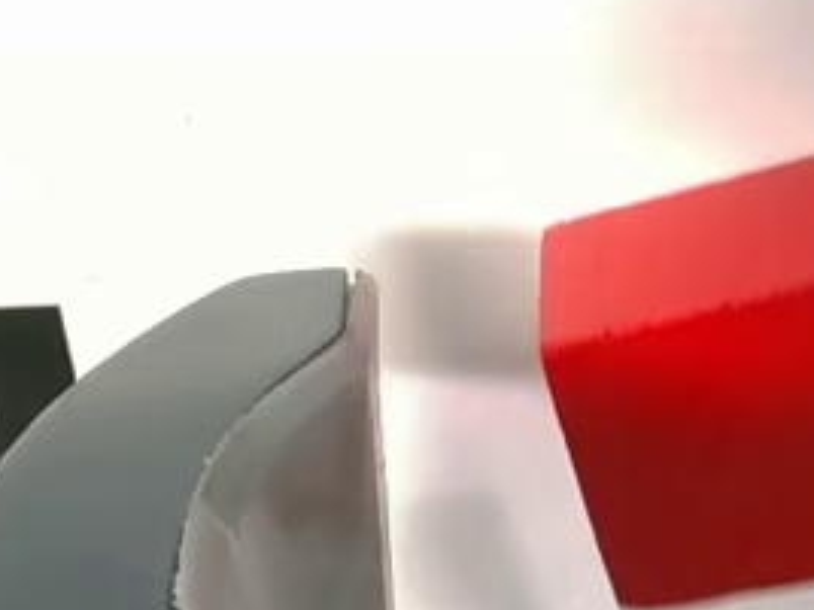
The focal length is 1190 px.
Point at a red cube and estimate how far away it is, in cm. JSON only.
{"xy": [724, 326], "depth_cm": 13.1}
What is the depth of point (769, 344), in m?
0.131
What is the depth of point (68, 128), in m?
0.172
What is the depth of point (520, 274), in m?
0.173
